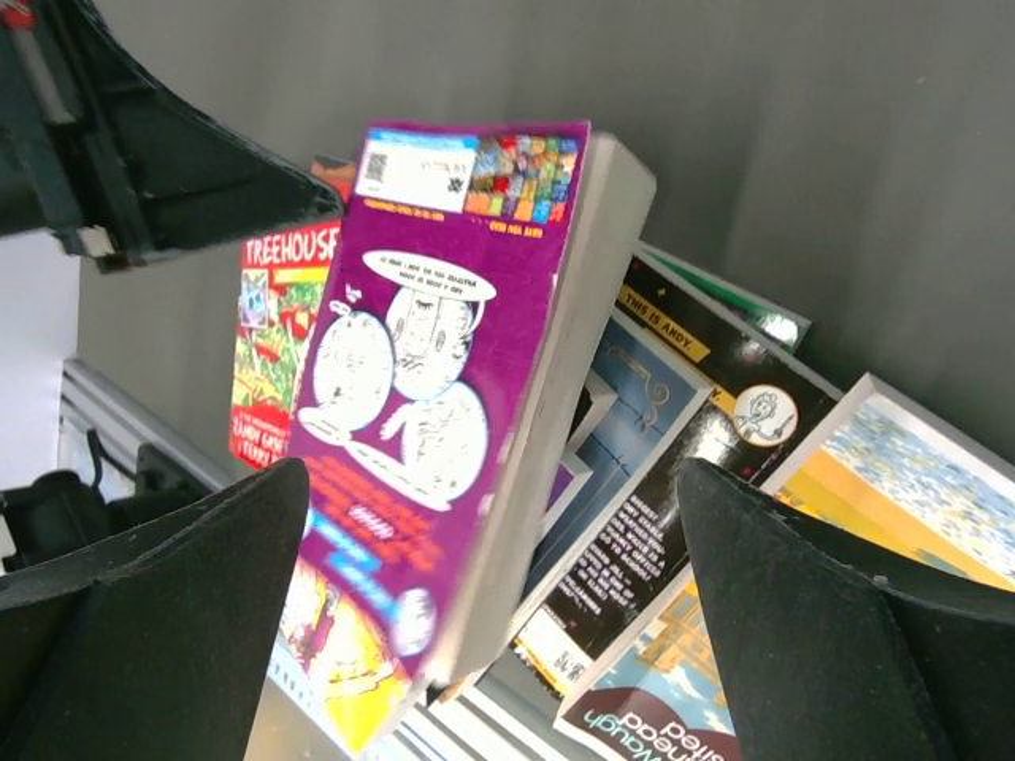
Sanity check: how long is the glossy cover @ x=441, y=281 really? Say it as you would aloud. Twenty centimetres.
